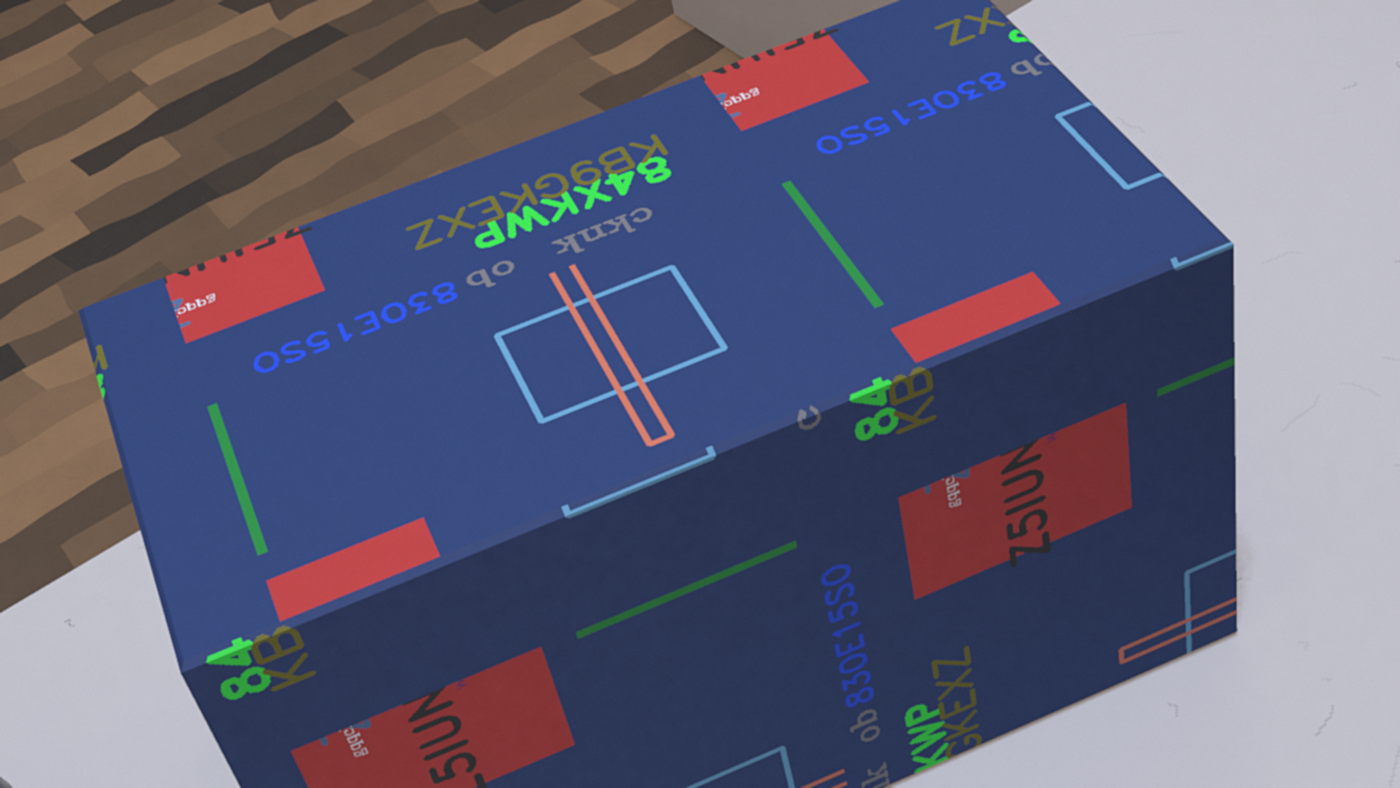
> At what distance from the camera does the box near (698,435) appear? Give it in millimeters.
244 mm
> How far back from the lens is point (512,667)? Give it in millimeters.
251 mm
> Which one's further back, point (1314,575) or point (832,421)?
Point (1314,575)
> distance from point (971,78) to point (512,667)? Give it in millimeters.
98 mm
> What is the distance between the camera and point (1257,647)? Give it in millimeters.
299 mm
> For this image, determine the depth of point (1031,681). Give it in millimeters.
290 mm
